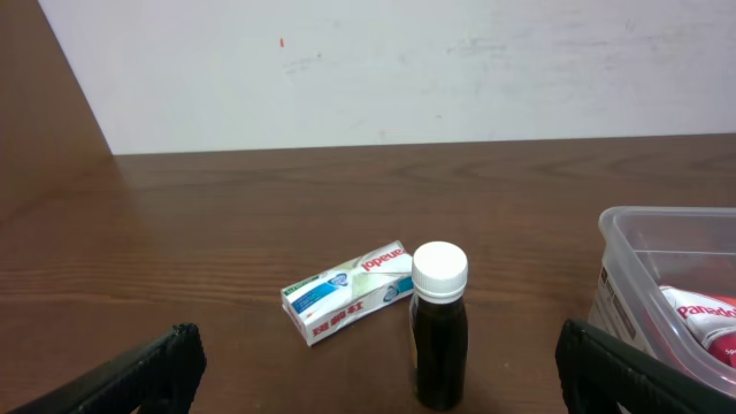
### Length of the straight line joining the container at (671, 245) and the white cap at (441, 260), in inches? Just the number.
7

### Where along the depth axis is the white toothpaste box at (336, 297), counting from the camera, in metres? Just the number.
0.29

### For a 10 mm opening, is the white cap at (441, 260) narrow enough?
No.

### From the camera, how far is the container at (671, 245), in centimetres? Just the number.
25

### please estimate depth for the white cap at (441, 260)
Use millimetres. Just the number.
197

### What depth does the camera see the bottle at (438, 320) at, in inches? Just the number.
8

